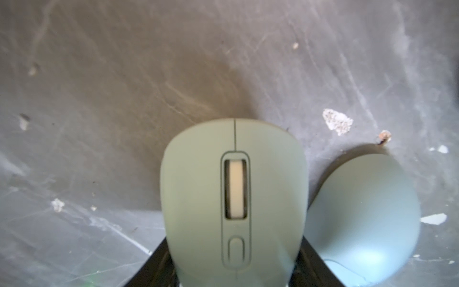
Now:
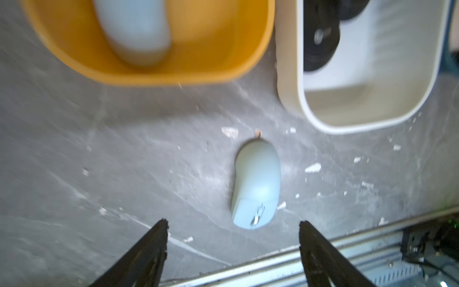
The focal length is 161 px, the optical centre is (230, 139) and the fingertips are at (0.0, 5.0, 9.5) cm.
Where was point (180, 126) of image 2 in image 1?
[246, 78]
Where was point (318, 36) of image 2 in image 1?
out of view
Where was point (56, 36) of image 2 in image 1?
out of view
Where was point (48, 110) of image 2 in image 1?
out of view
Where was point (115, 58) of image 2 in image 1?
out of view
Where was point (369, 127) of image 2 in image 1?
out of view
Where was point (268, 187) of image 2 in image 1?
[382, 255]
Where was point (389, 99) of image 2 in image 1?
out of view
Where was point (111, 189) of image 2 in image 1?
[78, 171]
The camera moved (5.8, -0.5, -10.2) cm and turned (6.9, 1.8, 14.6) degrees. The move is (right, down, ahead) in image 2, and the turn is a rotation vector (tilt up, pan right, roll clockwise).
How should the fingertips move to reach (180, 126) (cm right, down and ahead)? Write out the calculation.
Same point in image 1: (246, 78)
Lens distortion: small
Corrected for the turn = (246, 78) rotated by (-6.9, -1.8, -14.6) degrees = (228, 98)
Parallax in x = 228 − 180 = 48 px
Pixels from centre = 228 − 230 = -2 px
Depth = (focal length × move right − pixels from centre × move ahead) ÷ parallax = (161 × 5.8 − (-2) × (-10.2)) ÷ 48 = (933.8 − 20.4) ÷ 48 = 913.4 ÷ 48 = 19.0 cm
Right of the camera = (x − centre x) × depth ÷ focal length = (180 − 230) × 19.0 ÷ 161 = -5.9 cm
Down from the camera = (y − centre y) × depth ÷ focal length = (126 − 139) × 19.0 ÷ 161 = -1.5 cm
Offset = (right, down, depth) − fingertips = (-5.9, -1.5, 19.0) − (0.0, 5.0, 9.5) = (-5.9, -6.5, 9.5) cm
Between the fingers? no
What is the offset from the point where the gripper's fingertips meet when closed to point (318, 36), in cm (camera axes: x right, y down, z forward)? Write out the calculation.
Same point in image 1: out of view, so can't triangulate
Depth ≈ 16.9 cm
Right of the camera ≈ 9.2 cm
Down from the camera ≈ -10.2 cm
Offset = (right, down, depth) − fingertips = (9.2, -10.2, 16.9) − (0.0, 5.0, 9.5) = (9.2, -15.2, 7.4) cm
Between the fingers? no
